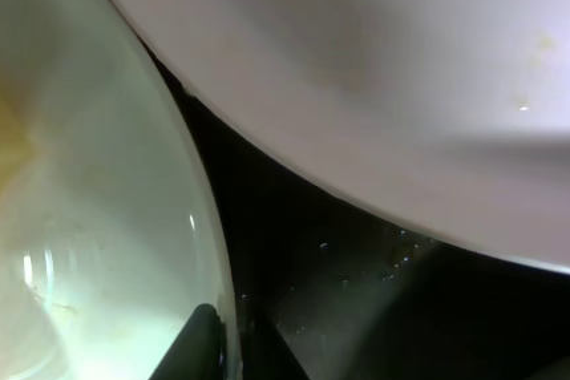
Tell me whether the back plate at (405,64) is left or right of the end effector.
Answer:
right
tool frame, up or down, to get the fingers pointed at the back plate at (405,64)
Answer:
up
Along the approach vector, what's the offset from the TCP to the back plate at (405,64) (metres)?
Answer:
0.009
